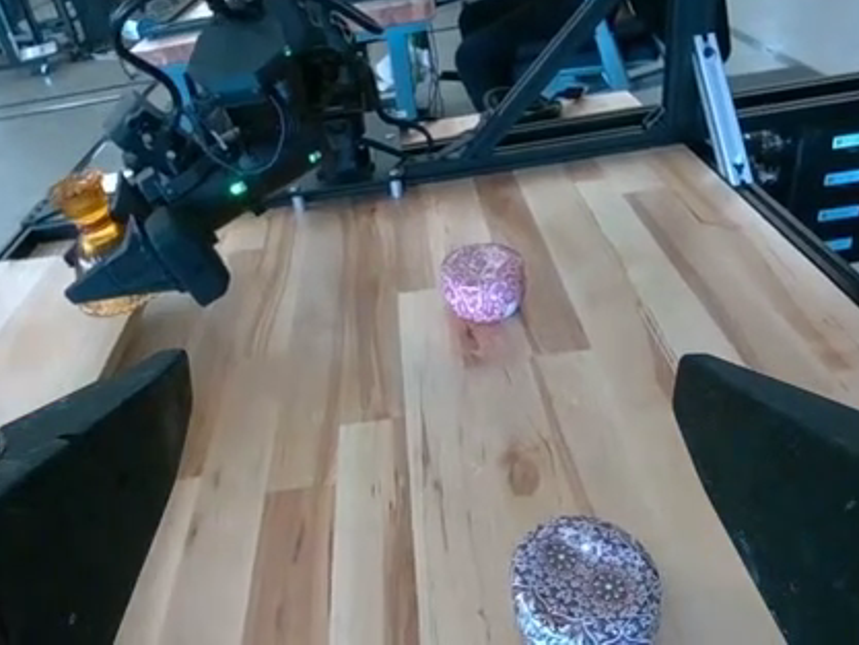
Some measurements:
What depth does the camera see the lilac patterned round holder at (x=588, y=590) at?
0.282 m
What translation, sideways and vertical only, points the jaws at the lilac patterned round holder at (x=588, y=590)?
right by 0.080 m, down by 0.164 m
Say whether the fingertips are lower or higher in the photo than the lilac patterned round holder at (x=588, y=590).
higher
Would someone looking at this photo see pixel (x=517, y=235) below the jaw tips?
no
